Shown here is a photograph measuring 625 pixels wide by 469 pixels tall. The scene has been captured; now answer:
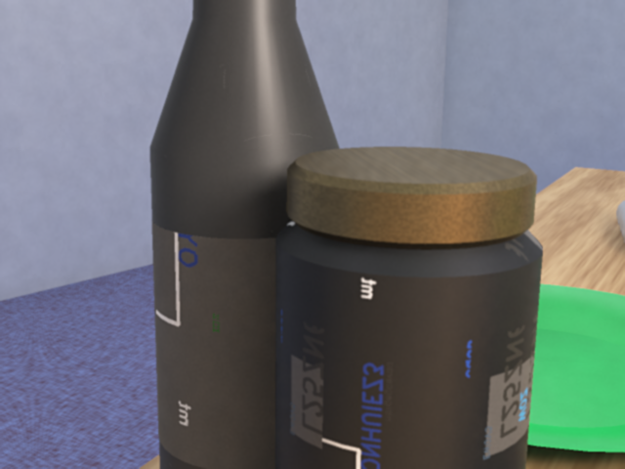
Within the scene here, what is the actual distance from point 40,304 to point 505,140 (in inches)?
96.51

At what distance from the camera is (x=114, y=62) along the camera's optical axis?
2905 millimetres

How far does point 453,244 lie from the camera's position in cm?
19.2

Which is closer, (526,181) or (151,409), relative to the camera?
(526,181)

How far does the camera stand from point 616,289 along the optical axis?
1.958ft

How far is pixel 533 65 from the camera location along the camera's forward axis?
406.2cm

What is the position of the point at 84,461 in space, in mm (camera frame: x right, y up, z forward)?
(-463, -461, 1749)

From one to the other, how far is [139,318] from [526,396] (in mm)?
2461

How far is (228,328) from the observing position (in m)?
0.26

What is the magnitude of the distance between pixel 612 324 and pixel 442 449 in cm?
33.2

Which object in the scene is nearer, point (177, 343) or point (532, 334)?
point (532, 334)

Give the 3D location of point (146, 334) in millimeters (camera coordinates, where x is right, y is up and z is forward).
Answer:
(-472, -286, 2461)

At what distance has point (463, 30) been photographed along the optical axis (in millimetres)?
4280

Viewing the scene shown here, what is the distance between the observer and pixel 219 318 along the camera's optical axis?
258 millimetres

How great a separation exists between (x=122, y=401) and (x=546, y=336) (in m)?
1.68

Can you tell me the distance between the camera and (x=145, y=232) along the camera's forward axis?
10.247 ft

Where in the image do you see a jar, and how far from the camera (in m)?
(406, 311), 0.192 m

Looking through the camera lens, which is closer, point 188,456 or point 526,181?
point 526,181
